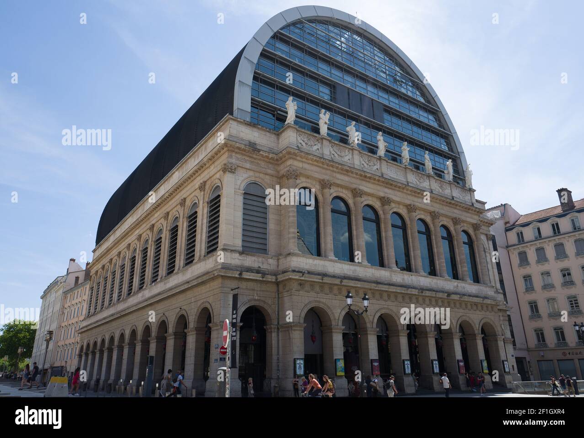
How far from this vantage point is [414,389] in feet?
91.3

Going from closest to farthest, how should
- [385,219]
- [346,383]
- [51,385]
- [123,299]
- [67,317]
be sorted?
1. [51,385]
2. [346,383]
3. [385,219]
4. [123,299]
5. [67,317]

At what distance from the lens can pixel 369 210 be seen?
32311 mm

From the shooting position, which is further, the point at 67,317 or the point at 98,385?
the point at 67,317

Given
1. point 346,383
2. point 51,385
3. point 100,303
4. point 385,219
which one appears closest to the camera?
point 51,385

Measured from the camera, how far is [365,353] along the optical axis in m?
27.0

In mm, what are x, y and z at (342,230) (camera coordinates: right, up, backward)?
(3582, -828, -29956)

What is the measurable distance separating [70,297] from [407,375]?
65730 mm

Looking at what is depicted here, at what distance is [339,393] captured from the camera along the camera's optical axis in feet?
79.1

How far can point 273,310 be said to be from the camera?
83.0 ft

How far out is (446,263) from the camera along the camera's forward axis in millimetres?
36066

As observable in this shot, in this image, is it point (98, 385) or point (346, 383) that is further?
point (98, 385)

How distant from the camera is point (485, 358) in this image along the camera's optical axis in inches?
1409

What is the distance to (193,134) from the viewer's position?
34554mm

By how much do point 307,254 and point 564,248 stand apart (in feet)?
134

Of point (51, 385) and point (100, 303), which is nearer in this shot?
point (51, 385)

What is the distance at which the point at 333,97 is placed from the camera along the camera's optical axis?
36.5 m

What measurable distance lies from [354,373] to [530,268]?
38.7m

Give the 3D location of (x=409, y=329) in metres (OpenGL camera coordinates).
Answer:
(8.84, -8.34, -31.78)

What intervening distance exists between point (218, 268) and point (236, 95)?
41.0 ft

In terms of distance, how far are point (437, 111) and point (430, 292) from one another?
75.3 ft

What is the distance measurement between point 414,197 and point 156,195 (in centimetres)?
2232

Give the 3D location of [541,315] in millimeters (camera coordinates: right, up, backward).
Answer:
(30904, -12012, -52372)
